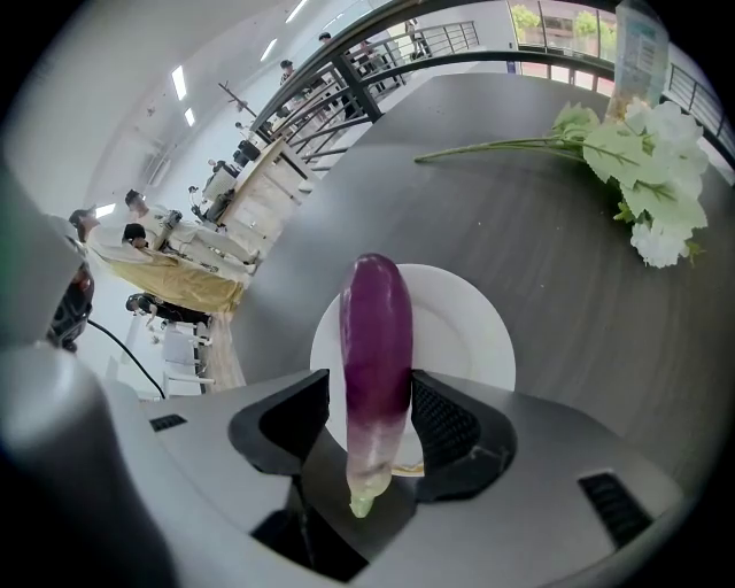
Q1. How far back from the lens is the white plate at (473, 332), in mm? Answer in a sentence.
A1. The distance from the camera to the white plate at (473, 332) is 99 mm.

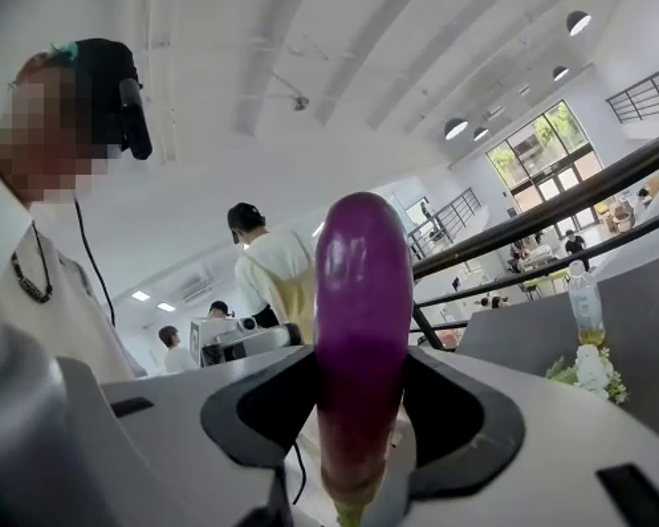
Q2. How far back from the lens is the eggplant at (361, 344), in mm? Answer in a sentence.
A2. The distance from the camera to the eggplant at (361, 344) is 86 mm.

